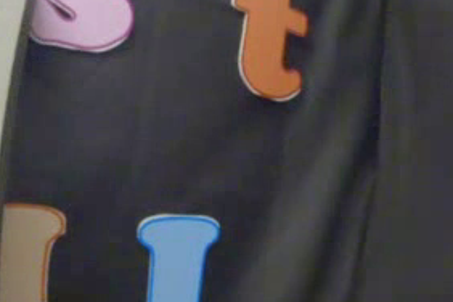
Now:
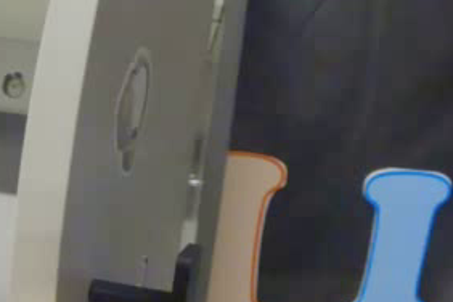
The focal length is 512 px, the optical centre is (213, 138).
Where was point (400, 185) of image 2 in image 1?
[172, 229]
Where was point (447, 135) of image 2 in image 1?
[214, 183]
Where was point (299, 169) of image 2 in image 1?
[77, 218]
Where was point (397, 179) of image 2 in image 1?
[169, 223]
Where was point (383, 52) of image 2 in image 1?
[152, 109]
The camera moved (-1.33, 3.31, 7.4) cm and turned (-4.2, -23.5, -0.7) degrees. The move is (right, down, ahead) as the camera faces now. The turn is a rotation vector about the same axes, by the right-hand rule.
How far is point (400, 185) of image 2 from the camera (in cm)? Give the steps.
In image 1: (172, 229)
Lens distortion: too large to triangulate
Depth by eye ≈ 75.1 cm
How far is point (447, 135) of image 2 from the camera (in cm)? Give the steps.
In image 1: (214, 183)
Lens distortion: too large to triangulate
Depth by eye ≈ 75.2 cm
